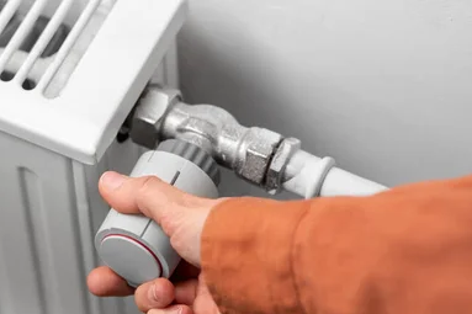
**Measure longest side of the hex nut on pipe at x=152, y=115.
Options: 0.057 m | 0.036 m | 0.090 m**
0.036 m

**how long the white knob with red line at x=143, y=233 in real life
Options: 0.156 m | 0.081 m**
0.081 m

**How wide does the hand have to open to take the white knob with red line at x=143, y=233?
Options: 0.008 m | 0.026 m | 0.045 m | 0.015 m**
0.045 m

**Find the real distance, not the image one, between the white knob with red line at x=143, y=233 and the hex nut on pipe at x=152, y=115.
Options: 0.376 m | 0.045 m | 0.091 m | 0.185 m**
0.091 m

